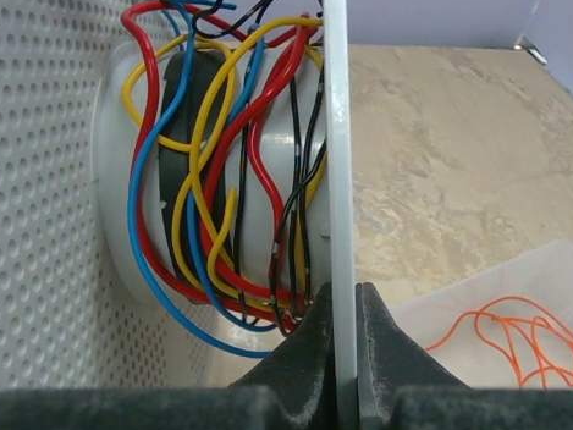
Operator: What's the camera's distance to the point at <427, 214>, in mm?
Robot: Approx. 405 mm.
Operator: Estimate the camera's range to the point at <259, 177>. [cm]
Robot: Approx. 13.1 cm.
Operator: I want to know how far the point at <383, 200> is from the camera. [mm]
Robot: Approx. 408 mm.
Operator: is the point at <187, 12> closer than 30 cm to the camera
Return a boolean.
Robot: True
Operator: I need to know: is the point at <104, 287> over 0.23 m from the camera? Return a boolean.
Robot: False
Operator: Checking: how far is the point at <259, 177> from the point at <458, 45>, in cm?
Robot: Approx. 64.3 cm.
